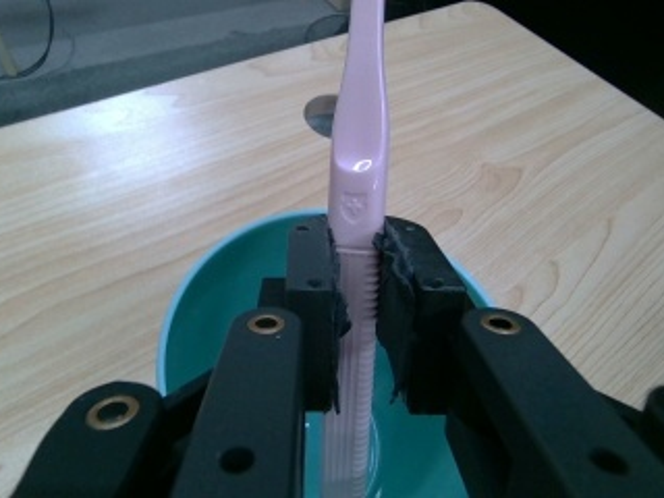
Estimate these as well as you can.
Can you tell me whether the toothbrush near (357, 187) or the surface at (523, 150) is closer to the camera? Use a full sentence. The toothbrush near (357, 187) and the surface at (523, 150) differ in depth, and the closer of them is the toothbrush near (357, 187).
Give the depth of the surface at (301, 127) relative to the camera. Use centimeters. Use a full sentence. The camera is separated from the surface at (301, 127) by 30.6 cm.
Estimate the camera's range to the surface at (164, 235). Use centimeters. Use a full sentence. In camera coordinates, the surface at (164, 235) has a depth of 23.4 cm.
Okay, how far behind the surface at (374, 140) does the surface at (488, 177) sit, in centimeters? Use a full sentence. How much farther the surface at (488, 177) is than the surface at (374, 140) from the camera: 21.6 cm.
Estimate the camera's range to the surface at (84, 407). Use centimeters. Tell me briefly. The scene depth at the surface at (84, 407) is 5.9 cm.
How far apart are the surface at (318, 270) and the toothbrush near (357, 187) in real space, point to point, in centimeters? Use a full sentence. distance from the surface at (318, 270) to the toothbrush near (357, 187) is roughly 2.2 cm
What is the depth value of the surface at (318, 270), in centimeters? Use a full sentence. Looking through the camera, the surface at (318, 270) is about 8.4 cm away.
